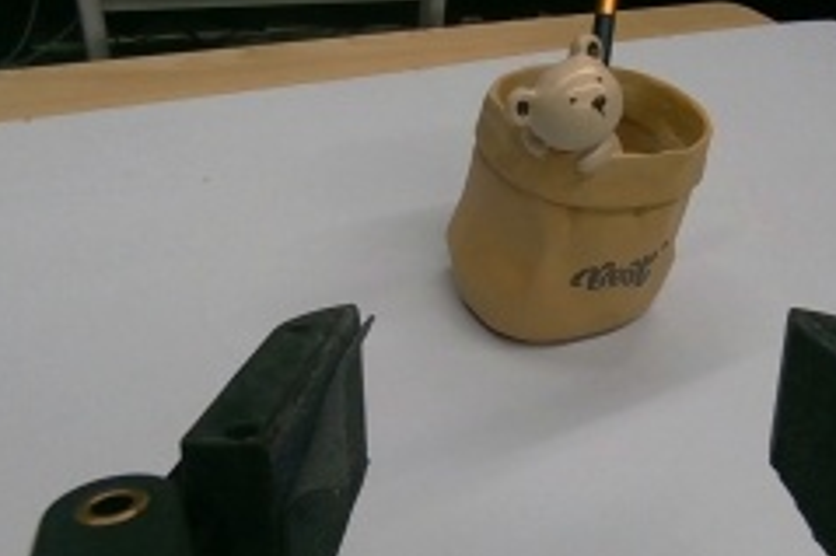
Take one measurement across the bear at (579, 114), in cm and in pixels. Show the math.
Real span ≈ 3.4 cm
Opposite edges: (543, 70), (615, 156)
Span in pixels = √((615 - 543)² + (156 - 70)²) = 112 px
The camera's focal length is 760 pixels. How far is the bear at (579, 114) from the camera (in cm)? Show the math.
Distance = focal length × real span / span in pixels = 760 × 3.4 / 112 = 23.1 cm
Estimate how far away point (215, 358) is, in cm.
24.9
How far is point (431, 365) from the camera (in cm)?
26.2
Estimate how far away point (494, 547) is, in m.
0.212
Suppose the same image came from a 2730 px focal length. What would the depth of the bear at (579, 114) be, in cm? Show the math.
Distance = focal length × real span / span in pixels = 2730 × 3.4 / 112 = 82.9 cm
